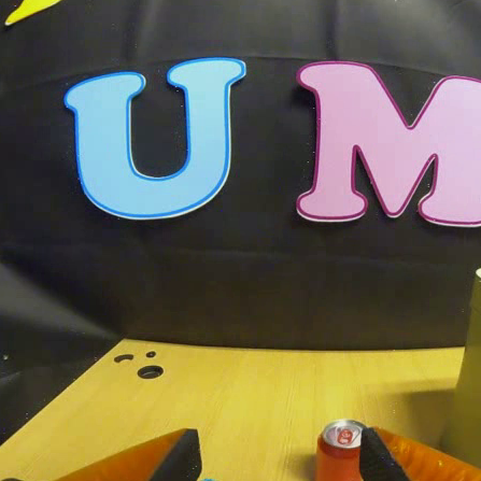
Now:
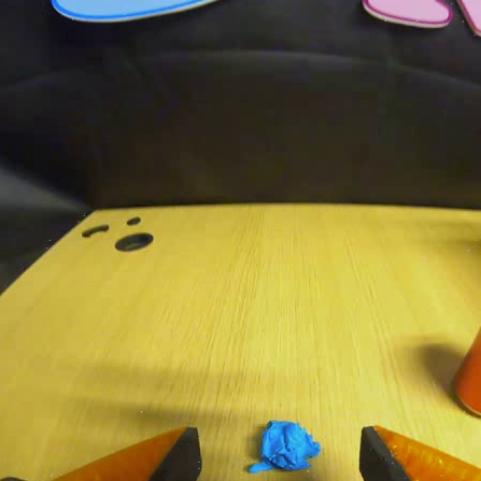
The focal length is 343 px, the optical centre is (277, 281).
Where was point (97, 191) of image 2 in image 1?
[124, 325]
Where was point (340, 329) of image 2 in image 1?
[261, 443]
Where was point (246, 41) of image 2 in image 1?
[220, 242]
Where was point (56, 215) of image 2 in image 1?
[94, 338]
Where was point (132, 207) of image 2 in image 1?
[150, 341]
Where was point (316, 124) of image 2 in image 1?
[272, 299]
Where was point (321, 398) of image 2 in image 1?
[236, 479]
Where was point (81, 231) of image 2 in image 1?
[113, 357]
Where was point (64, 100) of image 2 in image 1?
[101, 267]
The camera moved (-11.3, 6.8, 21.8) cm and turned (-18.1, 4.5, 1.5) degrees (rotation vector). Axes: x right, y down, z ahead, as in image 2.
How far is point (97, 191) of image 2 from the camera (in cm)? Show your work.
Same point in image 1: (124, 325)
Lens distortion: too large to triangulate
Depth ~ 47.0 cm
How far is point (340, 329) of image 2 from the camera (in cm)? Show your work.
Same point in image 1: (261, 443)
Lens distortion: too large to triangulate
Depth ~ 29.4 cm
